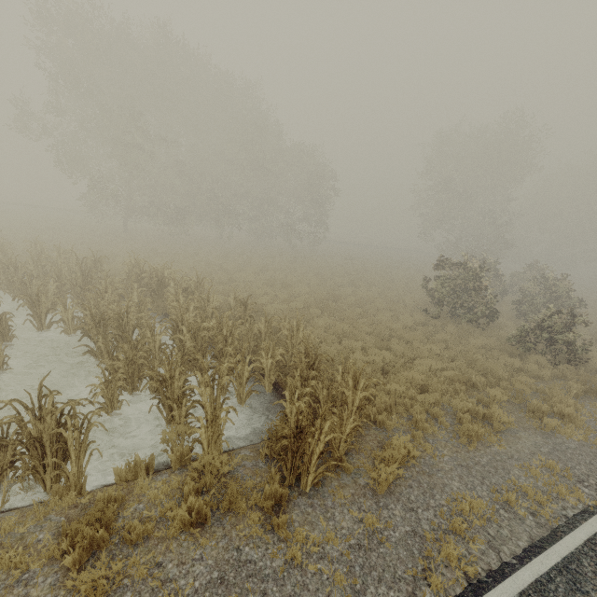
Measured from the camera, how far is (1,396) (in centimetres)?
735

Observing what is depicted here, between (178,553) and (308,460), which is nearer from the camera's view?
(178,553)

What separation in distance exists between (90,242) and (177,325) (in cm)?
1920

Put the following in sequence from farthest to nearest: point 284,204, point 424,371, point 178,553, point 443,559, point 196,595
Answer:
1. point 284,204
2. point 424,371
3. point 443,559
4. point 178,553
5. point 196,595

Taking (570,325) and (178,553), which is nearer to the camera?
(178,553)

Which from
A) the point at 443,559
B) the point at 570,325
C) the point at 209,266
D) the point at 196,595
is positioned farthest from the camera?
the point at 209,266

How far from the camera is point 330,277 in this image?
73.4 ft

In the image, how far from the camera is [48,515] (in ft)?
14.2

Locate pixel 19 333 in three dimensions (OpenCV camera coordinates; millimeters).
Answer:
(-9447, 1183, 10094)

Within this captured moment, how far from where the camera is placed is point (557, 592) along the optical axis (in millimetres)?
4078

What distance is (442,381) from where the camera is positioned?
9.60 m

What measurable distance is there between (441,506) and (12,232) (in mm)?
29328

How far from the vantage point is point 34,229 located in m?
23.7

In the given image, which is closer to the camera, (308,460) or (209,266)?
(308,460)

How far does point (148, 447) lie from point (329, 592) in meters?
4.39

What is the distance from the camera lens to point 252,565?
4.03 meters

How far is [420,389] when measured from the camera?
30.6 feet

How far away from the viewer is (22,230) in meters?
23.4

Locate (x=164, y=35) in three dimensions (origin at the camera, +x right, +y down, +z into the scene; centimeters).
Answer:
(-1003, -1967, 2236)

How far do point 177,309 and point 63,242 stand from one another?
17254mm
